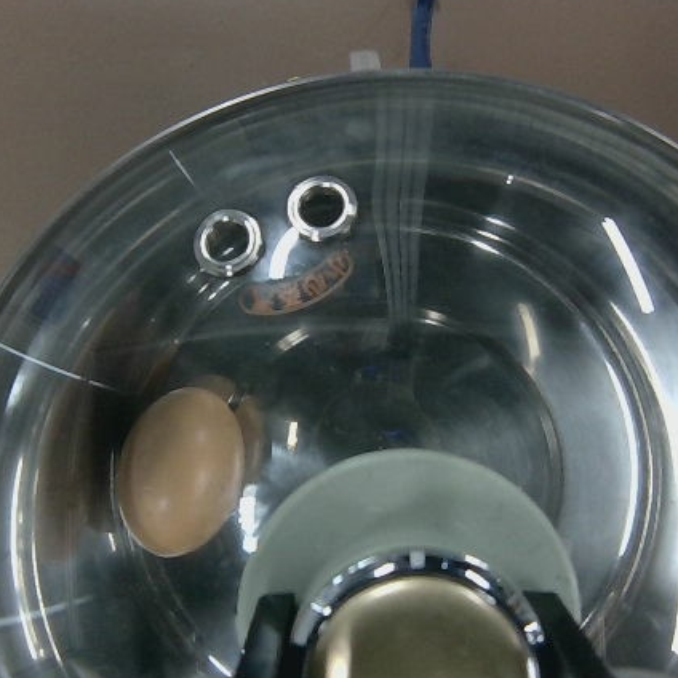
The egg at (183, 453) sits 25cm from the camera.
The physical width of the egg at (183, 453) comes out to 4cm.
